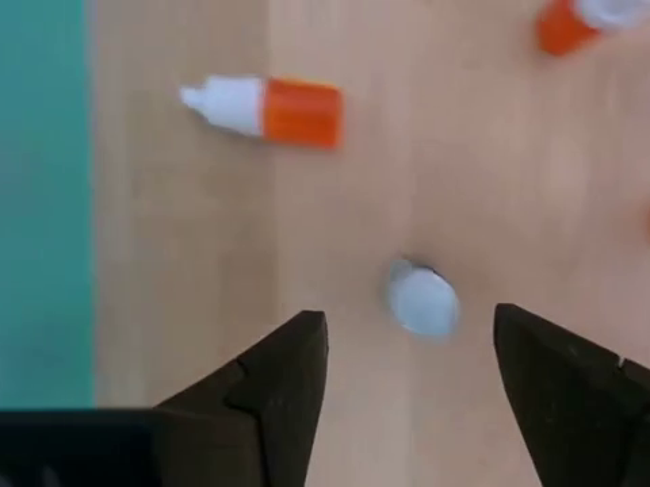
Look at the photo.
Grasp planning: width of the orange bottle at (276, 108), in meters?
0.016 meters
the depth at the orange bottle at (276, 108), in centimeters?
12.7 centimeters
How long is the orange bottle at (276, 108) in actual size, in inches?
1.9 inches
